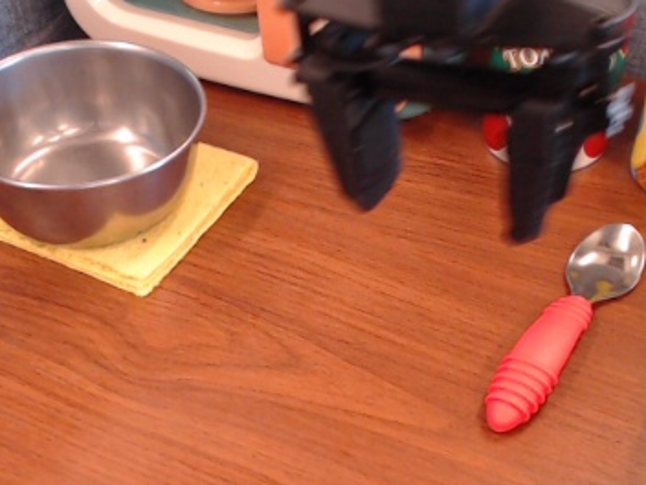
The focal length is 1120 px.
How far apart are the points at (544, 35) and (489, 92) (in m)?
0.026
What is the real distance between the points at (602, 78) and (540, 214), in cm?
4.4
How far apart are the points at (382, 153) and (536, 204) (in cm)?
6.0
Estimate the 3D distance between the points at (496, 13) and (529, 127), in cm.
3.2
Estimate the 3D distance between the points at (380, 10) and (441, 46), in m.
0.020
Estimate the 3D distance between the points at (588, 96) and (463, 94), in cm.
3.6
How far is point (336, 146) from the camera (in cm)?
34.4
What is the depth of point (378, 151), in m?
0.354
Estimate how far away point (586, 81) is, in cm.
30.4
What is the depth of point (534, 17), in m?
0.297
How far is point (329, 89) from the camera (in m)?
0.329
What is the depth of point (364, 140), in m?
0.344
